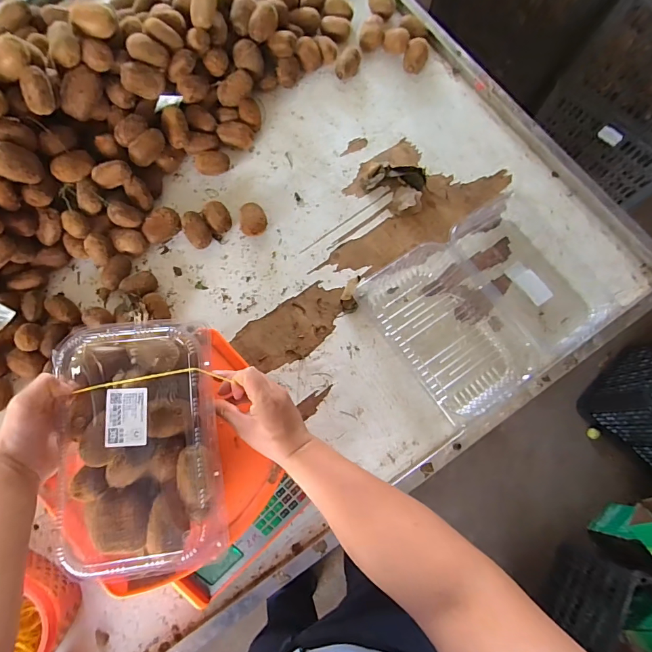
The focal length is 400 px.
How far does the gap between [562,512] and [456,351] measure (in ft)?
3.770

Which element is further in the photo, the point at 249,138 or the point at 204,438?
the point at 249,138

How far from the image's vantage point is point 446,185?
0.792 metres

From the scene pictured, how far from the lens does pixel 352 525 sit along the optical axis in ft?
1.311

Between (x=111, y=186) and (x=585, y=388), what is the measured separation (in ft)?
5.418

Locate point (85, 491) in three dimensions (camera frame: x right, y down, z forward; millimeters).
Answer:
(-262, 180, 401)

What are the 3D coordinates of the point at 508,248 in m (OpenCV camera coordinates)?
(0.322, -0.137, 0.766)

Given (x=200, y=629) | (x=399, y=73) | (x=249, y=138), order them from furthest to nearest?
1. (x=399, y=73)
2. (x=249, y=138)
3. (x=200, y=629)

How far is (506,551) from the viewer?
1.444m

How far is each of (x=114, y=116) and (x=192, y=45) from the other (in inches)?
7.24

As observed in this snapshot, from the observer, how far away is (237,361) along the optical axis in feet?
1.711

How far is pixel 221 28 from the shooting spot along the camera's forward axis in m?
0.724

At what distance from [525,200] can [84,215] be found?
30.91 inches

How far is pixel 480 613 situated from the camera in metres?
0.314

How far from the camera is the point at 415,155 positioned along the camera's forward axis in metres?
0.803

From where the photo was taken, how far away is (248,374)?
43.7 cm

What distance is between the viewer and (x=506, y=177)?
2.669ft

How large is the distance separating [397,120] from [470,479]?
1226 millimetres

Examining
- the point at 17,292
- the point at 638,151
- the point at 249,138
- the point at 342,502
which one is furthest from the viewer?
the point at 638,151

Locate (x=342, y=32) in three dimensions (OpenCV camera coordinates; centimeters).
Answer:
(2.8, -60.1, 85.8)

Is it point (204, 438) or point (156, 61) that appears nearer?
point (204, 438)

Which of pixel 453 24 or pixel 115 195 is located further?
pixel 453 24

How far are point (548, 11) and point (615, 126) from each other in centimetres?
41.3
